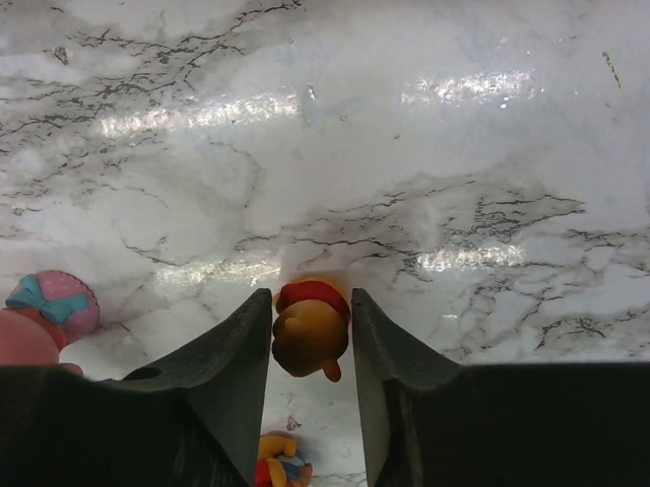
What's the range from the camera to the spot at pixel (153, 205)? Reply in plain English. Looks like 166 mm.
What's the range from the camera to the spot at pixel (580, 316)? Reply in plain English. Looks like 159 mm.
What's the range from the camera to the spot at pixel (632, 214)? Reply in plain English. Looks like 147 mm.
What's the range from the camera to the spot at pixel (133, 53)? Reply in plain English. Looks like 150 mm.
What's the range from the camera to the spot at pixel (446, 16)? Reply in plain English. Looks like 136 mm.
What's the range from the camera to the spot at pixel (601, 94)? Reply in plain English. Looks like 138 mm.
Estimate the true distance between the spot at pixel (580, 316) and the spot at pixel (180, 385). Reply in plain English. It comes to 157 mm.
